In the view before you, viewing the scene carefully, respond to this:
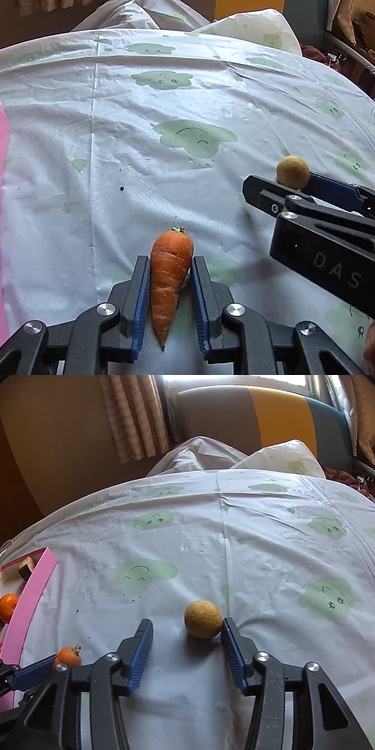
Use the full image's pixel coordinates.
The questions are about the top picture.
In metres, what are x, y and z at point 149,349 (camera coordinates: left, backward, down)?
(0.017, -0.093, 0.076)

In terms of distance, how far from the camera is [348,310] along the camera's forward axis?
11.8cm

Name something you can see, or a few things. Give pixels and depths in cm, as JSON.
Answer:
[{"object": "carrot", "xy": [170, 278], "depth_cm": 10.5}, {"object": "table", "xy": [135, 160], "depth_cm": 16.7}]

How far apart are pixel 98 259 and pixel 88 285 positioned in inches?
0.61

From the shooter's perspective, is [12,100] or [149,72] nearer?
[12,100]

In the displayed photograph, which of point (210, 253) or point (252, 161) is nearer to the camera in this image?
point (210, 253)

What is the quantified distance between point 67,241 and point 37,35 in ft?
3.494

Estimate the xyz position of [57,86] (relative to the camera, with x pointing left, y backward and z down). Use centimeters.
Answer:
(13.3, -21.0, -10.8)

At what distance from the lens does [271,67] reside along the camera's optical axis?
1.072 feet

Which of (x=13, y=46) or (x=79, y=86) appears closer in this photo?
(x=79, y=86)

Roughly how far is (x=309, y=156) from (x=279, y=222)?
147mm

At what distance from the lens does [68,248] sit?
11.8cm

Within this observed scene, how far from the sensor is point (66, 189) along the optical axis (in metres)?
0.142

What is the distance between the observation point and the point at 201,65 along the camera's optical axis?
0.278m

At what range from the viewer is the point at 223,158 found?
183 mm

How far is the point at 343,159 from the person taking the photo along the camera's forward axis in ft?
0.724

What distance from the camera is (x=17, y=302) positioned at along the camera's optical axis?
90 mm

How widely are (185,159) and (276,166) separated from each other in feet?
0.223
